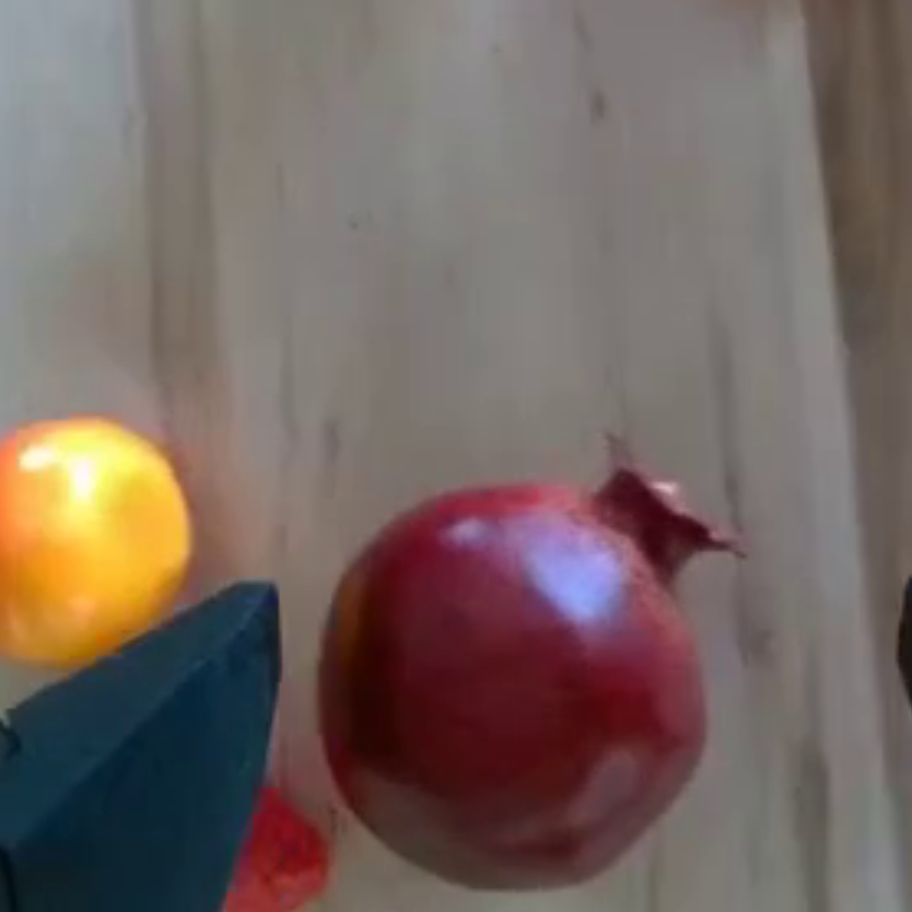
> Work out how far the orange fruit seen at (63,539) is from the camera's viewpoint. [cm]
13.2
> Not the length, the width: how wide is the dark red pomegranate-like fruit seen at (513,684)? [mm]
42
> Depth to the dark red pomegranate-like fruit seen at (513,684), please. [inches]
4.2
